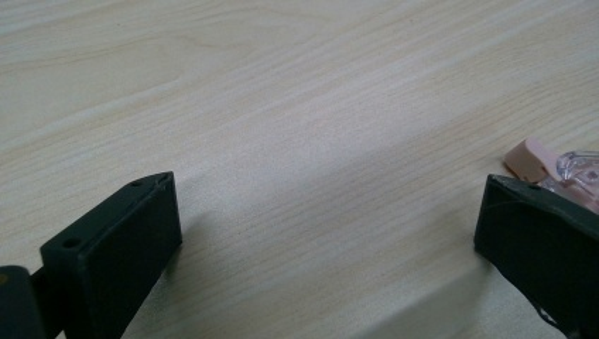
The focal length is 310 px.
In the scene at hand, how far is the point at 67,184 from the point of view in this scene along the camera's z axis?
0.107 metres

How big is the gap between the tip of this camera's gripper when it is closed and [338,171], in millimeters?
10

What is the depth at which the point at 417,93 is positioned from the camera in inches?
4.77

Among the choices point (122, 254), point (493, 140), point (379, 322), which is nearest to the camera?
point (122, 254)

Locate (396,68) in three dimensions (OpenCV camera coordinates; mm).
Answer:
(40, -42, 127)

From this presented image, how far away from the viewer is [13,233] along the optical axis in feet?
0.327

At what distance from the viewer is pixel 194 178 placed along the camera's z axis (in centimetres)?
10.7

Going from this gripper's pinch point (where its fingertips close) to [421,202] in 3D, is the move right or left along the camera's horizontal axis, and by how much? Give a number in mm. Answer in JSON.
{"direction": "right", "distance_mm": 31}

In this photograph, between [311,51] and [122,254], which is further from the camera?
[311,51]

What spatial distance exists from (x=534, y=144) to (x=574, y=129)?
0.090ft

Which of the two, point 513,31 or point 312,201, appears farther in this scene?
point 513,31

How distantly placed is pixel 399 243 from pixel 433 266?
0.012 m

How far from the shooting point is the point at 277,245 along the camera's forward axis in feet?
0.316

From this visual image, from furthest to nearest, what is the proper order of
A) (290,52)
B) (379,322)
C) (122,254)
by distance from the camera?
(290,52) → (379,322) → (122,254)

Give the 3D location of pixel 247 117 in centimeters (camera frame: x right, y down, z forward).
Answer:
(-2.0, -2.0, 11.8)

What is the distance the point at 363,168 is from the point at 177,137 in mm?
69

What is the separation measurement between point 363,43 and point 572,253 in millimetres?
106

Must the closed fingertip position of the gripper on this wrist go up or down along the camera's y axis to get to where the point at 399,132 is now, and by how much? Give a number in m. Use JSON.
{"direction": "up", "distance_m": 0.021}

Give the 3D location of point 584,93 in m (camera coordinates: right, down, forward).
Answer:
(0.112, -0.030, 0.120)

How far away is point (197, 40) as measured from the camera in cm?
13.7

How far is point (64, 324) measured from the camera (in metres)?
0.055

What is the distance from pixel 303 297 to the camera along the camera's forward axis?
0.294 ft

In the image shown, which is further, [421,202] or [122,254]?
[421,202]

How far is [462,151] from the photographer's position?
109mm

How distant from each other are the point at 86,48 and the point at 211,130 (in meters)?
0.076

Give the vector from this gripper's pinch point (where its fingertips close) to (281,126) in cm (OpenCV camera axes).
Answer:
(-1.6, -2.4, 0.2)

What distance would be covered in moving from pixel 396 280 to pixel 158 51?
0.431ft
